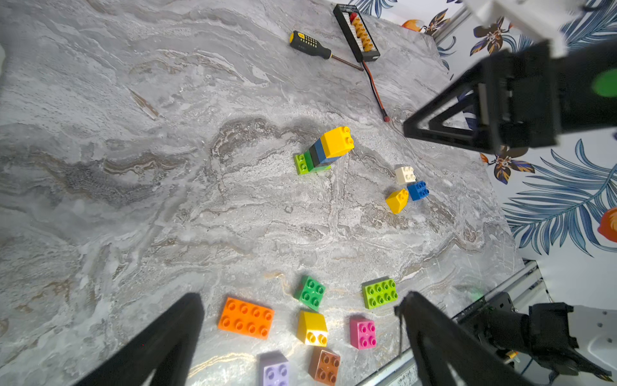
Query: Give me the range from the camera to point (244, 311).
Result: Approximately 26.7 cm.
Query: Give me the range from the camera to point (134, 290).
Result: Approximately 23.7 cm.
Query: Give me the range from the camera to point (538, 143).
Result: Approximately 15.9 cm.
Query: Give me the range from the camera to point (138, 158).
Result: Approximately 27.3 cm.
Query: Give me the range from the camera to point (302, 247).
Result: Approximately 33.1 cm.
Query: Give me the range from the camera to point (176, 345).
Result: Approximately 8.1 cm.
